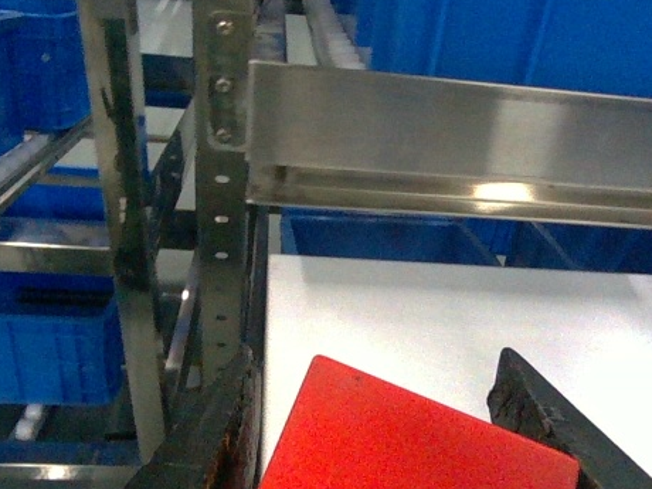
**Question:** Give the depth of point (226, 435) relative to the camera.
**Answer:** 7.1 cm

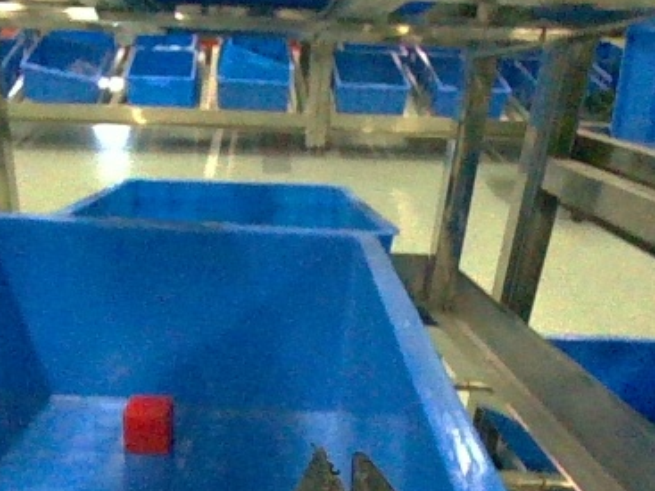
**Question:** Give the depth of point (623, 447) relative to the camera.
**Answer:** 59.0 cm

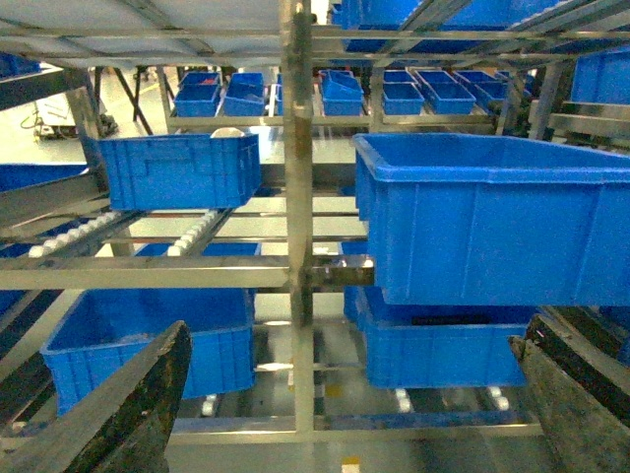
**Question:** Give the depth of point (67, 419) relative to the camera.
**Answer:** 6.8 cm

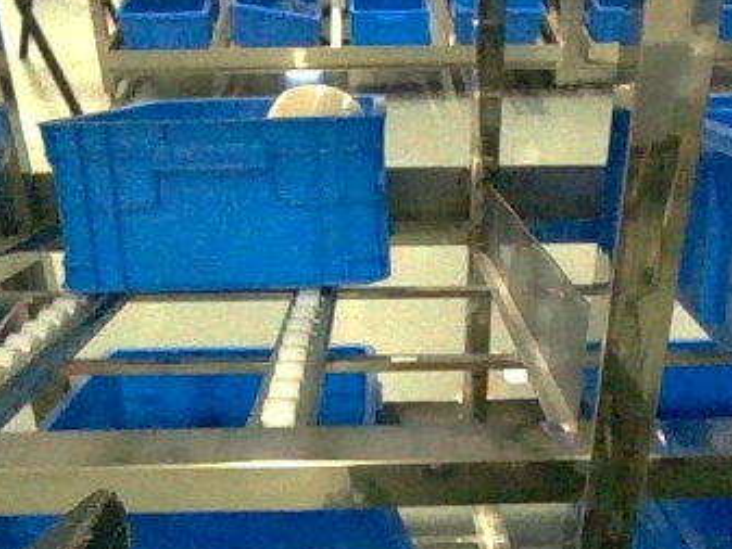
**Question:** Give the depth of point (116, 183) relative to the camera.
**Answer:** 80.8 cm

